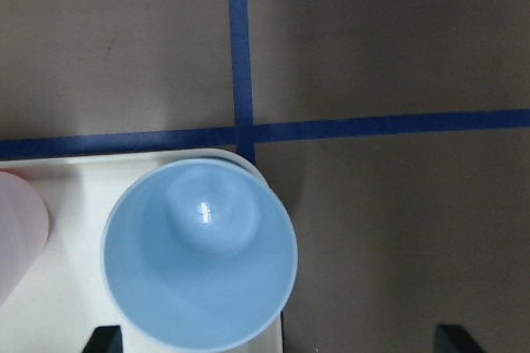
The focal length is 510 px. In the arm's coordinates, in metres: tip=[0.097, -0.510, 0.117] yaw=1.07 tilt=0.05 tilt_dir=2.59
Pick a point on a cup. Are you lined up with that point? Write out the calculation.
Cup: pixel (199, 265)
Where the gripper would land: (274, 281)
Error right in the picture ≈ -0.036 m
Error up in the picture ≈ -0.009 m (measured parallel to the ground, though from here the point appears above the landing spot)
Picture right, in the arm's axes = (cos(yaw), sin(yaw)) = (cos(1.07), sin(1.07)) = (0.480, 0.877)
Picture up, in the arm's axes = (-sin(yaw), cos(yaw)) = (-0.877, 0.480)
Move = error right · picture right + error up · picture up = -0.036 · (0.480, 0.877) + (-0.009) · (-0.877, 0.480) = (-0.009, -0.036) m
New position = tip + move = (0.097, -0.510) + (-0.009, -0.036) = (0.088, -0.546) m
Distance to move = √((-0.009)² + (-0.036)²) = 0.037 m
Lined up (within 0.02 m)? 0.037 ≥ 0.02, so no
